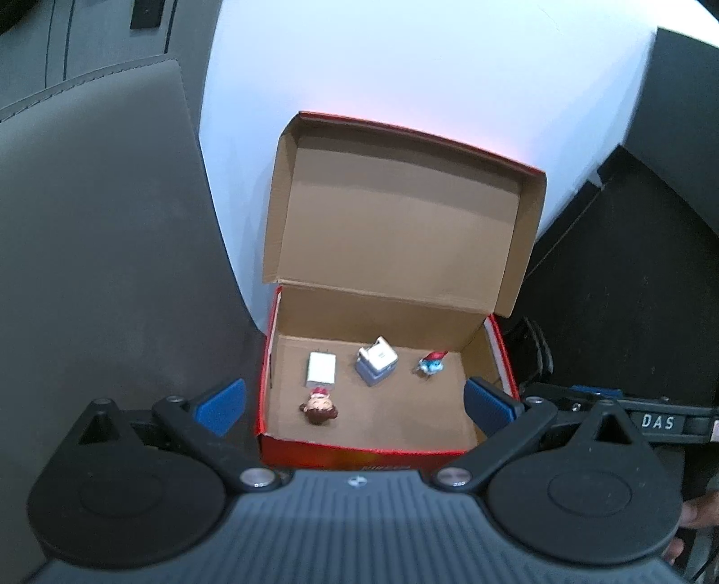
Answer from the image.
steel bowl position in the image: Not in frame
grey padded seat position in the image: <103, 233>
white-and-lilac block position in the image: <377, 360>
